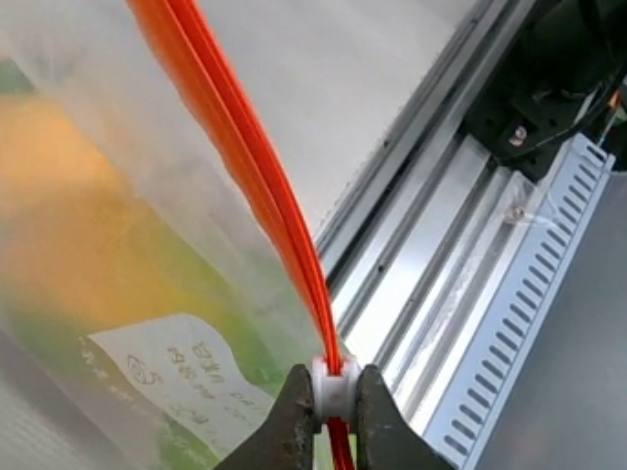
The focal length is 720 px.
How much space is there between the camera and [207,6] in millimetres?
442

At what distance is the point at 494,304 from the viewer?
1.487 feet

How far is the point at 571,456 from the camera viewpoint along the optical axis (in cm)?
43.9

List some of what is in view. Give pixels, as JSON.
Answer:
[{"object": "white printed label", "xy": [185, 372]}, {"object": "zipper", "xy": [191, 79]}]

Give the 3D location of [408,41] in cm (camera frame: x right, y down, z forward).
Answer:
(6.5, -13.1, 49.6)

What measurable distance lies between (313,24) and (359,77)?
0.144ft

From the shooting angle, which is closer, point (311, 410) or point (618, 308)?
point (311, 410)

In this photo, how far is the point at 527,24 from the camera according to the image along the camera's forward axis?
536mm

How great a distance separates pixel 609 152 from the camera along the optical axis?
537 mm

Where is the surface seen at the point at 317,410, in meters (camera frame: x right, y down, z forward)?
(0.001, 0.029, 0.114)

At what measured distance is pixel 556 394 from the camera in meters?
0.450

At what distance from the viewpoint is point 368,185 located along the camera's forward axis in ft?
1.470

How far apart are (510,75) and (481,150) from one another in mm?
62

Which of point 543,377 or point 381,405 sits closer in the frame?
point 381,405

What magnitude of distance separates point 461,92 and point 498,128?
0.119 ft

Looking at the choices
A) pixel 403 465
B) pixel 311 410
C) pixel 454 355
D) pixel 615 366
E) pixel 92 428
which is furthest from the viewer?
pixel 615 366

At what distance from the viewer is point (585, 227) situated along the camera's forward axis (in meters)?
0.504

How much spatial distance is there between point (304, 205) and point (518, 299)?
15.6 cm
